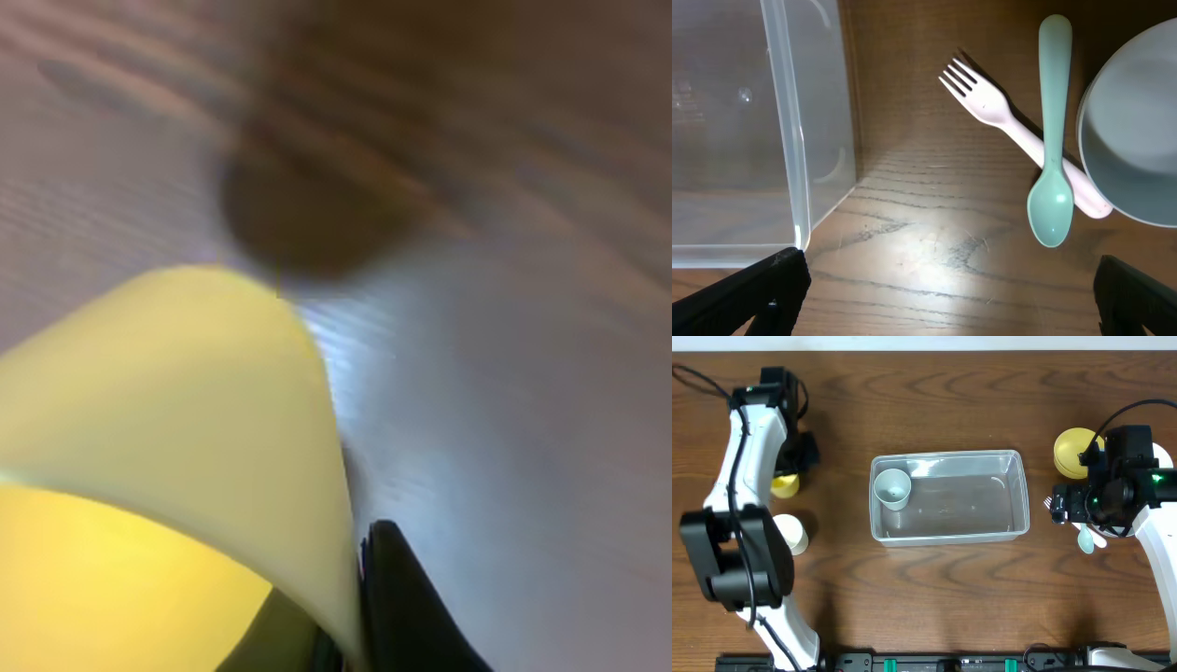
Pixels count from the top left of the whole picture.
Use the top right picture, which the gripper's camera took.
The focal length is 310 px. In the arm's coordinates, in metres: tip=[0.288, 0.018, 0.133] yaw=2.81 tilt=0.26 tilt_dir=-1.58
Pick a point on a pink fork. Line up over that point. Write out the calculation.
Pink fork: at (1006, 118)
Where the gripper would land: (963, 174)
Error right in the picture ≈ 0.031 m
Error up in the picture ≈ 0.043 m
Picture right, in the arm's axes = (cos(yaw), sin(yaw)) = (cos(2.81), sin(2.81)) = (-0.946, 0.326)
Picture up, in the arm's axes = (-sin(yaw), cos(yaw)) = (-0.326, -0.946)
Move = error right × picture right + error up × picture up = 0.031 × (-0.946, 0.326) + 0.043 × (-0.326, -0.946) = (-0.043, -0.031) m
Target = tip + move = (0.288, 0.018) + (-0.043, -0.031) = (0.245, -0.013) m
Distance to move = √((-0.043)² + (-0.031)²) = 0.053 m
Lined up before moving (within 0.02 m)? 0.053 ≥ 0.02, so no
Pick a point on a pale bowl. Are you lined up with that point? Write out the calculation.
Pale bowl: at (1171, 123)
Where the gripper would land: (963, 174)
Error right in the picture ≈ 0.146 m
Error up in the picture ≈ 0.042 m
Picture right, in the arm's axes = (cos(yaw), sin(yaw)) = (cos(2.81), sin(2.81)) = (-0.946, 0.326)
Picture up, in the arm's axes = (-sin(yaw), cos(yaw)) = (-0.326, -0.946)
Move = error right × picture right + error up × picture up = 0.146 × (-0.946, 0.326) + 0.042 × (-0.326, -0.946) = (-0.152, 0.008) m
Target = tip + move = (0.288, 0.018) + (-0.152, 0.008) = (0.136, 0.026) m
Distance to move = √((-0.152)² + 0.008²) = 0.152 m
Lined up (within 0.02 m)? 0.152 ≥ 0.02, so no
